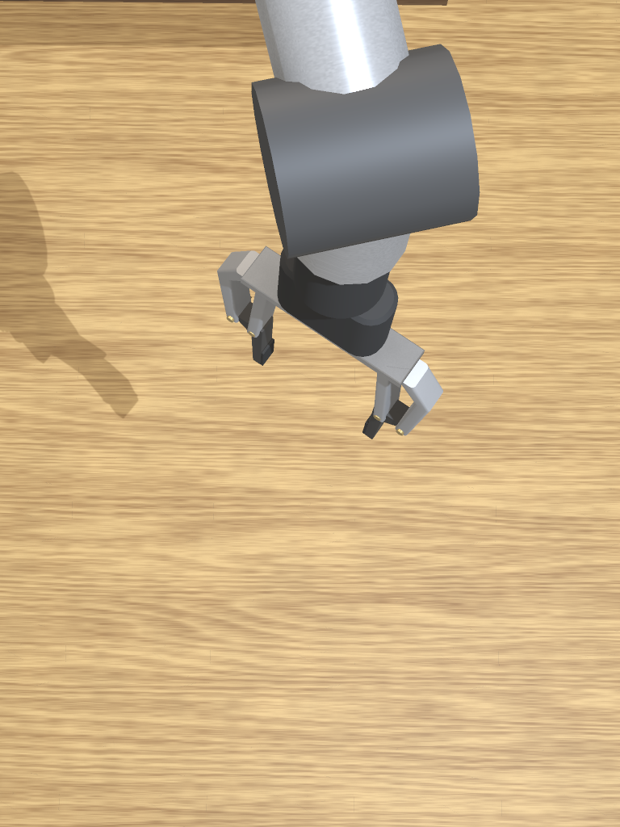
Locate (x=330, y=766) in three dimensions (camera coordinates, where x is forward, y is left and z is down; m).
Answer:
(1.671, -0.025, 0.427)

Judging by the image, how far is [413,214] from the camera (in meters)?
0.53

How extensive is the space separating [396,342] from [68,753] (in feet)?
3.67

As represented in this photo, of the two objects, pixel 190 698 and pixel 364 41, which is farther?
pixel 190 698

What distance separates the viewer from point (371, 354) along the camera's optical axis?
70.1 centimetres

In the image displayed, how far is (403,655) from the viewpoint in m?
1.70

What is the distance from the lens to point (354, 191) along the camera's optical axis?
1.691 feet

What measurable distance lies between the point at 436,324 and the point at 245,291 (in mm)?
1040

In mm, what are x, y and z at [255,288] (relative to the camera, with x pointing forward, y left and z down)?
(709, 28, -64)

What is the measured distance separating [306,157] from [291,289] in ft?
0.55

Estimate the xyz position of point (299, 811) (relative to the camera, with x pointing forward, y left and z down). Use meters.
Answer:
(1.660, 0.013, 0.478)

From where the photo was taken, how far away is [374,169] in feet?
1.68

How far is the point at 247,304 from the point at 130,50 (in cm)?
118.0

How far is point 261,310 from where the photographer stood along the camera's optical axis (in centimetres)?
73.9

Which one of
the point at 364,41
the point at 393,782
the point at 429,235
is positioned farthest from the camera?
the point at 429,235

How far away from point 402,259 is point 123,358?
38.4 centimetres

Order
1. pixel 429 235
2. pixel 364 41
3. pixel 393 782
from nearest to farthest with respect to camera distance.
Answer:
pixel 364 41, pixel 393 782, pixel 429 235

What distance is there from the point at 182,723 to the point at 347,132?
1.28 meters

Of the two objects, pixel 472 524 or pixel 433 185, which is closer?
pixel 433 185

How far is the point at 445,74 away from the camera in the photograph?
516mm

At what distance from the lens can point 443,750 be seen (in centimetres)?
167.5

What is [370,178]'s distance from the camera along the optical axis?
0.51 m
